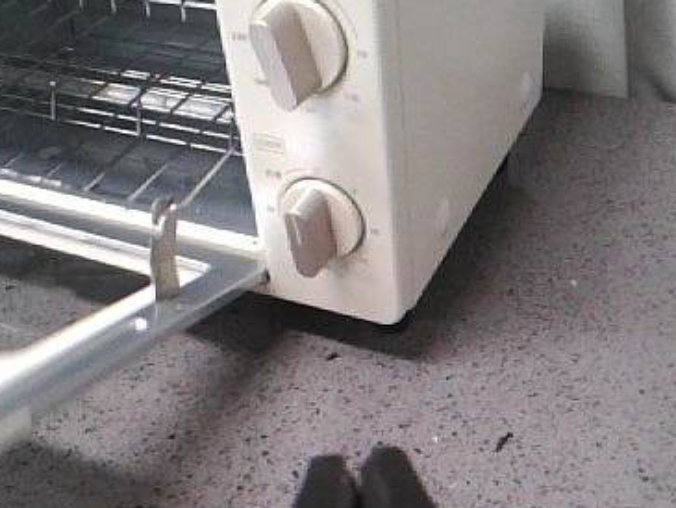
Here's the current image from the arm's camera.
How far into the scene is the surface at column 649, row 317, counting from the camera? It's 41.2cm away.
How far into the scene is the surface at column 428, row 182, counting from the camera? Roughly 37.3cm from the viewpoint.
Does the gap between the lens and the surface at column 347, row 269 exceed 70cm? no
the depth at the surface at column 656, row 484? 33.9cm.
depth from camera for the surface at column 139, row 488 Approximately 36.3cm.
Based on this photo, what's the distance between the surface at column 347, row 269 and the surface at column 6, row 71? Approximately 32.7cm.
